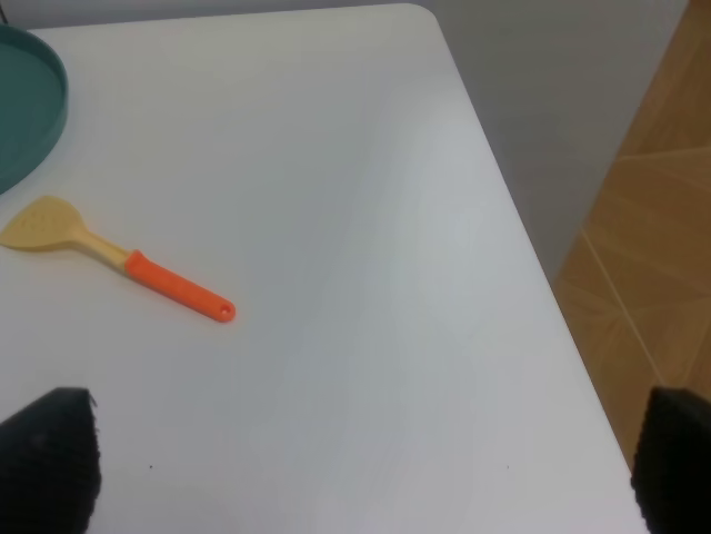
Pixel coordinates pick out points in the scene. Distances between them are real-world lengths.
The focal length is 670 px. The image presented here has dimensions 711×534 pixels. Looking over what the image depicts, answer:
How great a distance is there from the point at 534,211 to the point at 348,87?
23.30 inches

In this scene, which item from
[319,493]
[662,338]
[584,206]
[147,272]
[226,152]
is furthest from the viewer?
[662,338]

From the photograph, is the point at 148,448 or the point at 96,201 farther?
the point at 96,201

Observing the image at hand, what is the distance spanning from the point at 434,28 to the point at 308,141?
0.21m

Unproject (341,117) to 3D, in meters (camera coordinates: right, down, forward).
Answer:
(-0.014, -0.127, 0.573)

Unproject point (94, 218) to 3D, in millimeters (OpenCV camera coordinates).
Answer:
(-186, -35, 483)

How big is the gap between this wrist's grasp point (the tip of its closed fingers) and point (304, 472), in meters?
0.27

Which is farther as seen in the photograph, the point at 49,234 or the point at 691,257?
the point at 691,257

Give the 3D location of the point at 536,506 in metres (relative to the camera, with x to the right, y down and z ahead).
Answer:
(0.096, 0.129, 0.368)

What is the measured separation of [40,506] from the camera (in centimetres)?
9.8

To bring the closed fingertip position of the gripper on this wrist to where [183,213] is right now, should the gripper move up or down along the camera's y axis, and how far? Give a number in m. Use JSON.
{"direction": "up", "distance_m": 0.070}

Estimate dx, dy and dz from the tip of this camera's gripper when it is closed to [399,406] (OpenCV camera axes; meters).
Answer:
(0.022, 0.052, 0.281)

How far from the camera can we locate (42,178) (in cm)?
50.5

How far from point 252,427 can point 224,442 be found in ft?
0.06

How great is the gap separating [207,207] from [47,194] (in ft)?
0.38

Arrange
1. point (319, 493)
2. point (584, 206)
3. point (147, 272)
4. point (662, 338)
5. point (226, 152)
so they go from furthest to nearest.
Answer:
point (662, 338)
point (584, 206)
point (226, 152)
point (147, 272)
point (319, 493)

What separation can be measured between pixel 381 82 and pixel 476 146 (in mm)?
111

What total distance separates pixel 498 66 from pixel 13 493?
81.0 centimetres

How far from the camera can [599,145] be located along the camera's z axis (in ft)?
3.29

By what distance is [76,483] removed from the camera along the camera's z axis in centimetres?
11.0

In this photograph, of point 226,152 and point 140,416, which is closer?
point 140,416

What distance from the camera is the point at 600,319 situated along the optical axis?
1571 mm

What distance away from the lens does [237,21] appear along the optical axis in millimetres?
657

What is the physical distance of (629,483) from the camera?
38.0 centimetres

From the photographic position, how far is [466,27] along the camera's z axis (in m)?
0.76

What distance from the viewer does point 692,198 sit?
6.023ft

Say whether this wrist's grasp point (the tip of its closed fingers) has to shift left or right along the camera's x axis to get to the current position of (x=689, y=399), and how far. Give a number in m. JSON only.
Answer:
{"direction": "right", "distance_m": 0.052}
